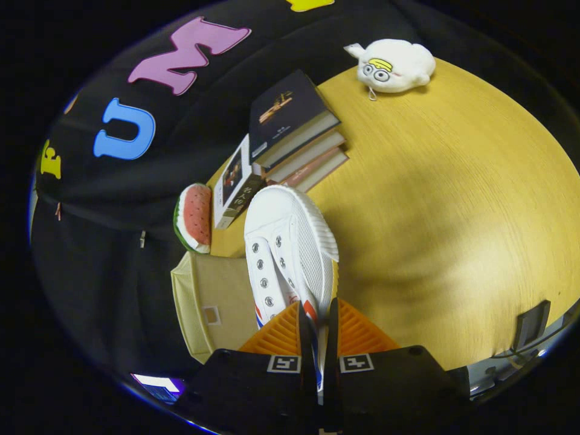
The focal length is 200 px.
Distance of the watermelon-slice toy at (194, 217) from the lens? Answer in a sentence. It's roughly 64 cm from the lens.
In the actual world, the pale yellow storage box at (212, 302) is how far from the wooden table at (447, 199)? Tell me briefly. Looks like 41 cm.
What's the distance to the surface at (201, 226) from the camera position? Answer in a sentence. The surface at (201, 226) sits about 65 cm away.
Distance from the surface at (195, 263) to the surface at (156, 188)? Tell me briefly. Looks like 80 cm.
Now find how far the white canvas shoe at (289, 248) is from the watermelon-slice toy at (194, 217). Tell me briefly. approx 60 cm
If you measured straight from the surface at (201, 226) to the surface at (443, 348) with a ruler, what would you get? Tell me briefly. Roughly 74 cm in a straight line.
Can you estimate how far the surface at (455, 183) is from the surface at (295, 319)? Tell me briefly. Around 27 cm.
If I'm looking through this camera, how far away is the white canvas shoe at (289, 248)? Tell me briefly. Close to 15 cm.
